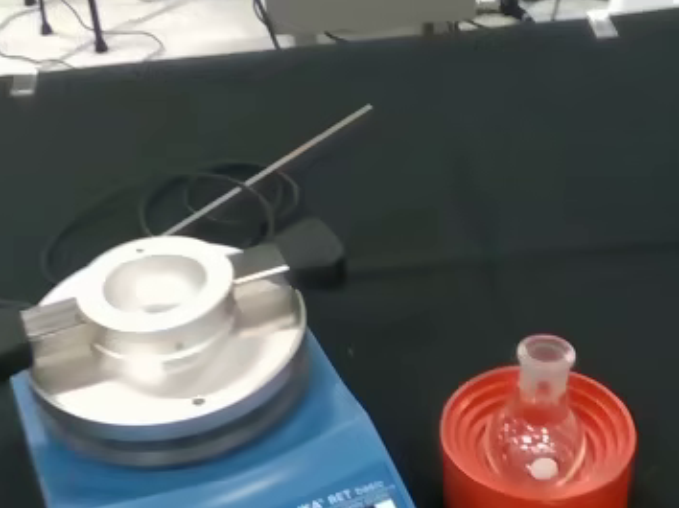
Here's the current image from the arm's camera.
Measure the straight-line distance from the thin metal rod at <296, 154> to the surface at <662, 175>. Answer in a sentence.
The vector from the thin metal rod at <296, 154> to the surface at <662, 175> has a length of 26.5 centimeters.
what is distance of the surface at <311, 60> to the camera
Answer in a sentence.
Seen from the camera, the surface at <311, 60> lies at a depth of 101.1 centimeters.
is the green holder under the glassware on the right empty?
The holder on the right is red, not green, and it has a round-bottom glass flask sitting in it.
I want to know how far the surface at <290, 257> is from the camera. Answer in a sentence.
Along the camera's viewing axis, the surface at <290, 257> is 58.6 centimeters out.
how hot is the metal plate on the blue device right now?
Can't tell its temperature from a photo.
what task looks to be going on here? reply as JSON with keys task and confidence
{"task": "lab setup, probably moving the round-bottom flask into the metal heating block on the hotplate", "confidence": "medium"}
